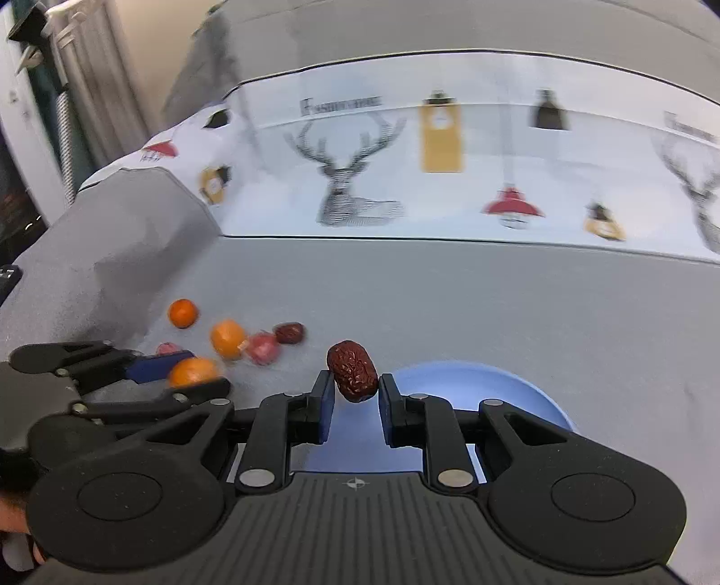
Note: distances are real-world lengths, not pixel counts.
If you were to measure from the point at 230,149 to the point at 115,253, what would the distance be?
0.281 m

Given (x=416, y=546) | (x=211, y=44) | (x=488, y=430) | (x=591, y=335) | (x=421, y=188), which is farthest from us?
(x=211, y=44)

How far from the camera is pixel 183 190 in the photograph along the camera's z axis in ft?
1.382

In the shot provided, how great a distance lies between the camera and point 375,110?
0.468 meters

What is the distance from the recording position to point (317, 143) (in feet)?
1.689

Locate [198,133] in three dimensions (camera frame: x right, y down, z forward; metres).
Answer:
(-0.272, -0.291, 0.488)

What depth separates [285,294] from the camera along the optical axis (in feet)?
1.284

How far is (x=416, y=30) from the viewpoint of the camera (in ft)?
1.267

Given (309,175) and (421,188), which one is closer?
(421,188)

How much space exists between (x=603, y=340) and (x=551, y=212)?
0.698ft

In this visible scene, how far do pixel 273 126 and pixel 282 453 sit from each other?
0.573 meters

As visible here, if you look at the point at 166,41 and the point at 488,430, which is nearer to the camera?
the point at 488,430

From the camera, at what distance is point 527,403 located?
0.741 feet

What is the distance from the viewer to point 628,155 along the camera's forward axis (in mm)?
351

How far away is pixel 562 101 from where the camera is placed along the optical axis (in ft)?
1.195

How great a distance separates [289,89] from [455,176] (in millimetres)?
310

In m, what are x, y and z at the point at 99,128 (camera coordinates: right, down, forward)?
(-0.668, -0.451, 0.601)

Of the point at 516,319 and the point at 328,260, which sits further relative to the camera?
the point at 328,260

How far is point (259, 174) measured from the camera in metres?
0.559

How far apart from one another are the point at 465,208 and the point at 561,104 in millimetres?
234

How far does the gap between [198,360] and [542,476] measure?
0.740ft

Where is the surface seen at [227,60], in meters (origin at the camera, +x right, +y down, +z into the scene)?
(-0.238, -0.445, 0.473)

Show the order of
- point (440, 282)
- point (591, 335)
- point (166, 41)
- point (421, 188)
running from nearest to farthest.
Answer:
point (591, 335), point (440, 282), point (421, 188), point (166, 41)
